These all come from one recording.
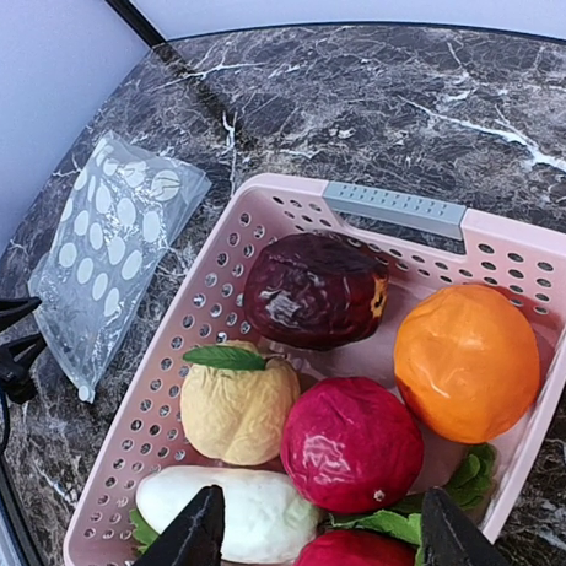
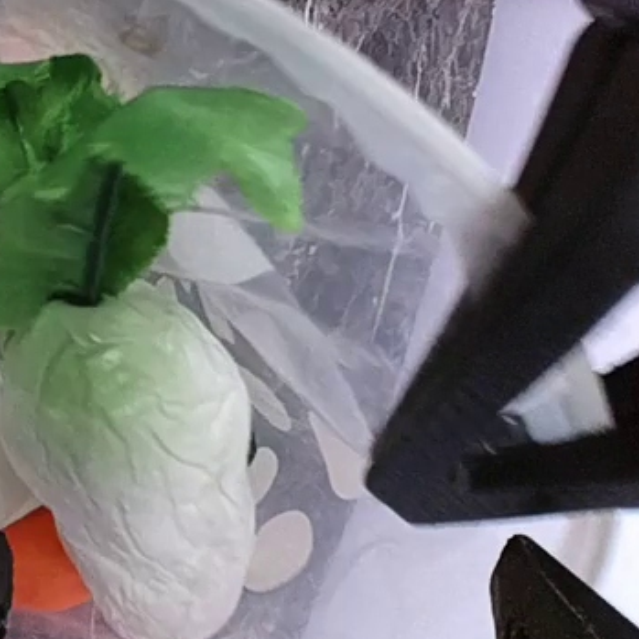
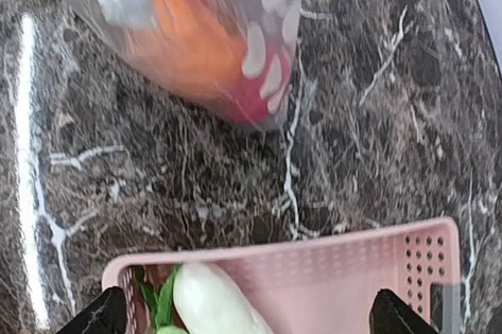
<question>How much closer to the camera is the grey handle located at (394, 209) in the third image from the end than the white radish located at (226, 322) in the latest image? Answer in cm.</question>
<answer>5.3 cm</answer>
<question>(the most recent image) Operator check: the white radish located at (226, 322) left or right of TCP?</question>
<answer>Left</answer>
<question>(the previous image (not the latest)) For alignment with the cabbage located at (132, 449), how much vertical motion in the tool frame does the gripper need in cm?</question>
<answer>Up by 0.8 cm</answer>
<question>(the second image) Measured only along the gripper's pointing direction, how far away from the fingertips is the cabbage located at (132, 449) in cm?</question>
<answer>2.2 cm</answer>
